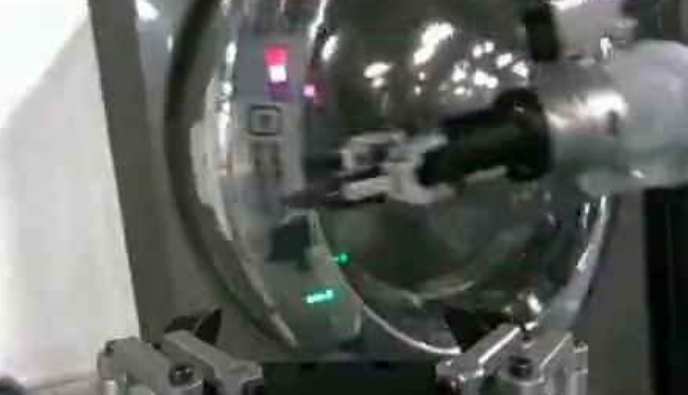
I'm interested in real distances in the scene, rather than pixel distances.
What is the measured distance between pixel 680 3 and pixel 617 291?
1.175 ft

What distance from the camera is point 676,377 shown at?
68.6 centimetres

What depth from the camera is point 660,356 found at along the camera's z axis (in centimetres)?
68.0

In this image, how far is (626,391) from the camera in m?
0.647

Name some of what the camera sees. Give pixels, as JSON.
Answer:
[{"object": "door", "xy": [440, 91]}]

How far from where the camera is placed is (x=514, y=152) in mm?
365

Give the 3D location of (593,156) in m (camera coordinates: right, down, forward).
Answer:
(0.171, -0.028, 0.363)

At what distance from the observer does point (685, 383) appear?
686 millimetres

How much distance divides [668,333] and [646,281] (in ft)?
0.246

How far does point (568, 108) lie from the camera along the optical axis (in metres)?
0.358

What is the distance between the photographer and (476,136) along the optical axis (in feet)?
1.207

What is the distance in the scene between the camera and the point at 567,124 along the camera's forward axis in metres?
0.356

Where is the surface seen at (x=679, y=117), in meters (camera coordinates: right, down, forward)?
(0.226, -0.054, 0.358)
